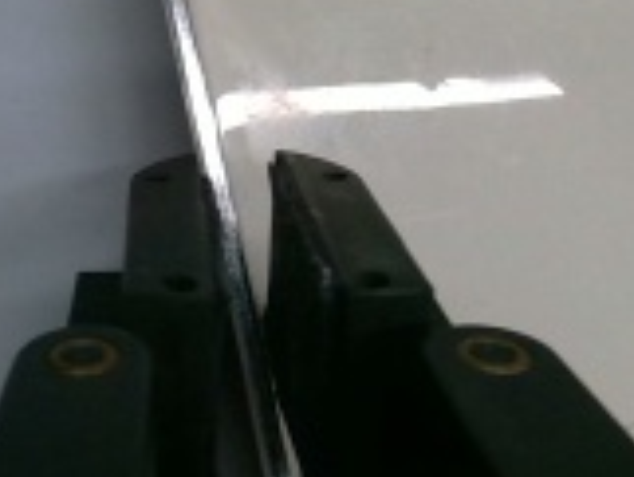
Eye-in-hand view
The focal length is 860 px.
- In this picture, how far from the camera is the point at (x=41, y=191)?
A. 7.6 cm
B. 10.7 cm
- B
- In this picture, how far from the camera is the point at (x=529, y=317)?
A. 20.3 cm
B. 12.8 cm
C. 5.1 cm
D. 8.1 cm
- B
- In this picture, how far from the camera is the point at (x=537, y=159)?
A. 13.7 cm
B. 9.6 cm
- A
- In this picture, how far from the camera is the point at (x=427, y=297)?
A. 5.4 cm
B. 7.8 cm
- B
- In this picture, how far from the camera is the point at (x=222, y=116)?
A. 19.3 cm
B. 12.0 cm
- B
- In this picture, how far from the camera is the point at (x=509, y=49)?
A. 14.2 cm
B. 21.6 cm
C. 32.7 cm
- A
